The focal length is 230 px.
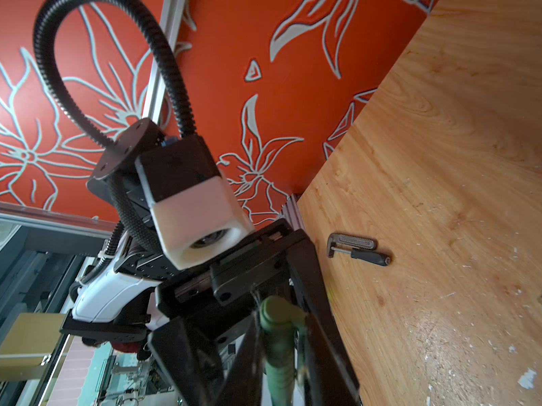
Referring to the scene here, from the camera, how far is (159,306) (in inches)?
6.07

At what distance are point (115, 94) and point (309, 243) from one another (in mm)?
528

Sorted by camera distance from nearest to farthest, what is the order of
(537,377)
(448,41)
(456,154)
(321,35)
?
(537,377) < (456,154) < (448,41) < (321,35)

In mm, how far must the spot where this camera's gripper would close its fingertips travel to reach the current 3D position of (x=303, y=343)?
18

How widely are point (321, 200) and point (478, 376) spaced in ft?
1.31

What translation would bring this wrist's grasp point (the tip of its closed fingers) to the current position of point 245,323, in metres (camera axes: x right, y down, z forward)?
(-0.024, 0.038, 0.081)

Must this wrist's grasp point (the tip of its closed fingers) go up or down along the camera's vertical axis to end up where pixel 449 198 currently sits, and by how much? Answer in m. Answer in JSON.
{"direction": "up", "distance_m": 0.055}

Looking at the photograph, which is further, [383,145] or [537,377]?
[383,145]

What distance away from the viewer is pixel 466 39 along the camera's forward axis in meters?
0.34

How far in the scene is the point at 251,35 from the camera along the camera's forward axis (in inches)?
17.57

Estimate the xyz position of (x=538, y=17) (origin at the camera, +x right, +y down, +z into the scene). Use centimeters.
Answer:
(34.9, -22.6, 26.8)

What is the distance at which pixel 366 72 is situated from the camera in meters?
0.52

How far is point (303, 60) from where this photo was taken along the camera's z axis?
0.49 metres

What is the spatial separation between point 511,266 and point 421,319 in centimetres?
12.8

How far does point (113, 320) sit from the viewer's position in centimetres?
35.4

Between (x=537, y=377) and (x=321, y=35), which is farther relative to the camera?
(x=321, y=35)

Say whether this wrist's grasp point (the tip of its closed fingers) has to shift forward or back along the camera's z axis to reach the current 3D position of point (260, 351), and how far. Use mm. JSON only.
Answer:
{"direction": "back", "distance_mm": 18}

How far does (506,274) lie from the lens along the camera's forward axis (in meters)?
0.25

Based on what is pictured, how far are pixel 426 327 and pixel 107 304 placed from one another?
1.413 ft

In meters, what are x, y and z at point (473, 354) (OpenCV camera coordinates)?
(0.241, 0.168, 0.260)

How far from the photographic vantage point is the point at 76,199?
24.74 inches

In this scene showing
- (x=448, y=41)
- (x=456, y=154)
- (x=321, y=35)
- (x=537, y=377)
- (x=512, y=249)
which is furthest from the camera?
(x=321, y=35)

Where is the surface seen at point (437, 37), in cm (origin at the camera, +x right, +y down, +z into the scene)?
(30.5, -28.4, 38.9)

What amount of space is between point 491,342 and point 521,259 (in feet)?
0.31

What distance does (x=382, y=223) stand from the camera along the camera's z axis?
1.341 feet

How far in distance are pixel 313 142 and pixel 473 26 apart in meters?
0.37

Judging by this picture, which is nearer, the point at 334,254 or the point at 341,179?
the point at 334,254
